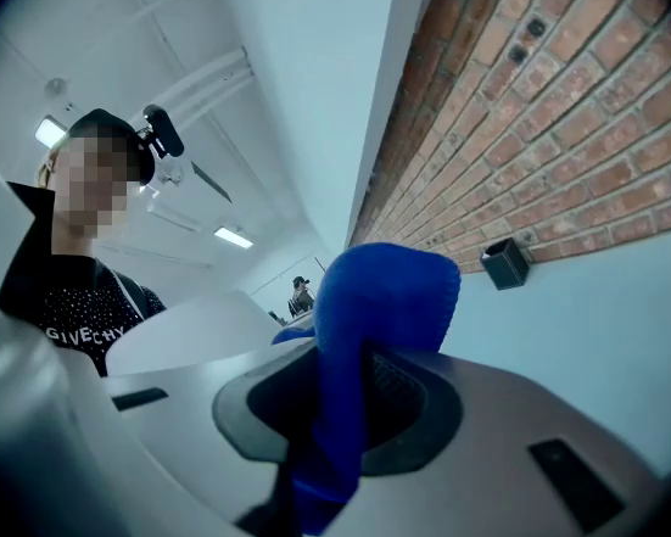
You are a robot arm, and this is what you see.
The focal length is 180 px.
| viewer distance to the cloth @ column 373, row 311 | 10 cm |
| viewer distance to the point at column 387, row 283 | 10 cm |
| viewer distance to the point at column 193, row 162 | 158 cm |
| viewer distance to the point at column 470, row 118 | 31 cm |
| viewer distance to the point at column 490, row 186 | 40 cm |
